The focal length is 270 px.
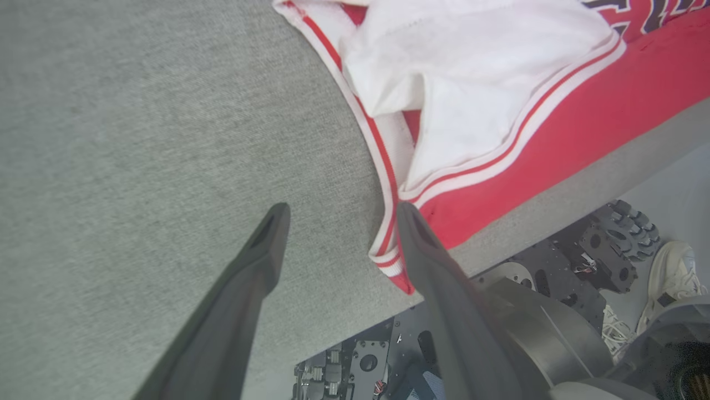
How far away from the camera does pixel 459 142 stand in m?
0.131

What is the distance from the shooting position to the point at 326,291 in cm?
15.1

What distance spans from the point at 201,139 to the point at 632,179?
296mm

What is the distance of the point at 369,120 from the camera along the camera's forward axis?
136 millimetres

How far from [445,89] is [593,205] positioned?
6.52 inches

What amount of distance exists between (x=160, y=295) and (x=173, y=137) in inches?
3.07

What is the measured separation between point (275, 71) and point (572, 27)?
0.160 metres

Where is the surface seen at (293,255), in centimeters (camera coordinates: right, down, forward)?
(-3.2, 3.4, 14.3)

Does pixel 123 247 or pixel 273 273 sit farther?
pixel 123 247

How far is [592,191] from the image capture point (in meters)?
0.191

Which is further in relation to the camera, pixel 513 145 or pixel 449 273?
pixel 513 145

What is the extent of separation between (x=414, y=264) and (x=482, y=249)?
0.116 m

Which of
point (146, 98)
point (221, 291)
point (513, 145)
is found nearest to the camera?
point (221, 291)

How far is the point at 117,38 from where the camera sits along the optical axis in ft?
0.372

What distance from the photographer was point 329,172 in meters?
0.141

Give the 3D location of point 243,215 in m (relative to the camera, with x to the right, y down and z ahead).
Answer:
(-0.055, 0.013, 0.134)

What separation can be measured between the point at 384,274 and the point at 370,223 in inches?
1.29

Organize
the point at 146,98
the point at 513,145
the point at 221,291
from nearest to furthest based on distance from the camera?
the point at 221,291
the point at 146,98
the point at 513,145

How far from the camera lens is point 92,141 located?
116mm

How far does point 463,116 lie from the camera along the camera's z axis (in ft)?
0.416

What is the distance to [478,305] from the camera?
6.4cm

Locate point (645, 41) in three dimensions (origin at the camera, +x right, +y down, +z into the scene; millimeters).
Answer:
(195, -100, 169)
